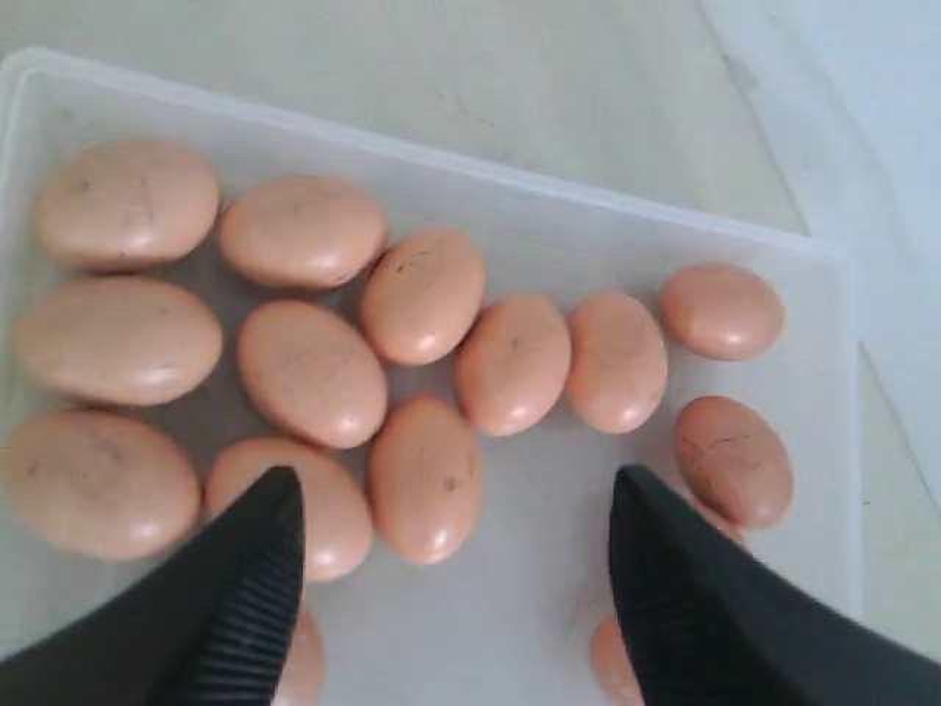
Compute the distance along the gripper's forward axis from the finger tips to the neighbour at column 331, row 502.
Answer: About 3.5 in.
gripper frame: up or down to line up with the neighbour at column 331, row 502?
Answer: Down.
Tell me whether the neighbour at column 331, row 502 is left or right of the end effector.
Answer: Left.
